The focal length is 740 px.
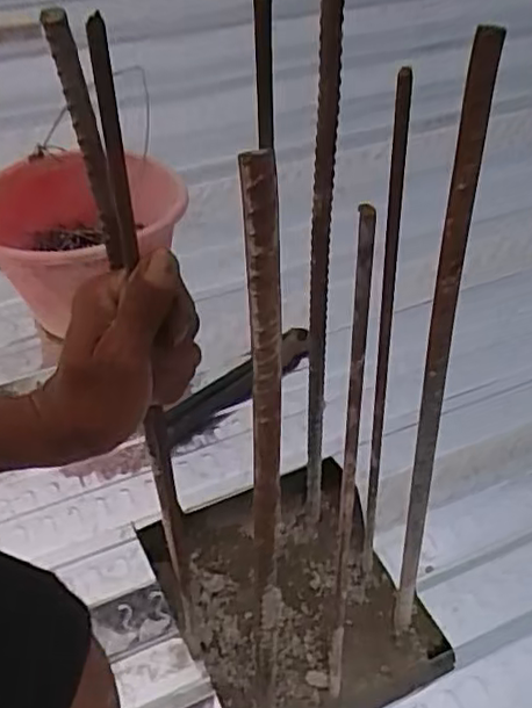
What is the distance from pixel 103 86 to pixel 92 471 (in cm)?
62.2

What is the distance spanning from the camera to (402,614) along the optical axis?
66.0 cm

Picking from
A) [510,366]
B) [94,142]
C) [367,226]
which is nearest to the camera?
[367,226]

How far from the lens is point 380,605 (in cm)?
70.0

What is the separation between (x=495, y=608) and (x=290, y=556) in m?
0.206

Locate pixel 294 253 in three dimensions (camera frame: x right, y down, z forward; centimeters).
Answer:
(4.2, -14.5, 109.5)

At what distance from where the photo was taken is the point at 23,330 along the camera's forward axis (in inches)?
38.04

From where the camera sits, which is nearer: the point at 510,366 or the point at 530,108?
the point at 510,366

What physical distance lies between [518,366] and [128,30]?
117.7cm

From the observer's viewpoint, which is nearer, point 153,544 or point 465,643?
point 465,643

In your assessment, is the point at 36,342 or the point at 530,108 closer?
the point at 36,342

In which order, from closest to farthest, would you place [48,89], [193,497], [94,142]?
[94,142], [193,497], [48,89]

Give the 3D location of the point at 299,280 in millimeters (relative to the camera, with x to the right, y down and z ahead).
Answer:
(48, -104, 1066)

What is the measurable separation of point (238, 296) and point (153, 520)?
0.413 meters

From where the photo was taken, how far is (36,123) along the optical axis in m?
1.395

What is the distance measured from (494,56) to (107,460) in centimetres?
64.6

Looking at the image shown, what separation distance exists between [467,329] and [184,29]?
0.977 meters

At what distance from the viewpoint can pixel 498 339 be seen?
0.954 metres

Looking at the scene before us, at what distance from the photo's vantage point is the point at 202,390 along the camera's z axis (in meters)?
0.907

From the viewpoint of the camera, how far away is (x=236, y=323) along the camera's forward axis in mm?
959

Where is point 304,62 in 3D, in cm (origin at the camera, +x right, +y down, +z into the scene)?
(9.4, -68.7, 181.2)

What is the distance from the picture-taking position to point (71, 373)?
39.7 centimetres

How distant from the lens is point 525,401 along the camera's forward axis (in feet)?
2.685
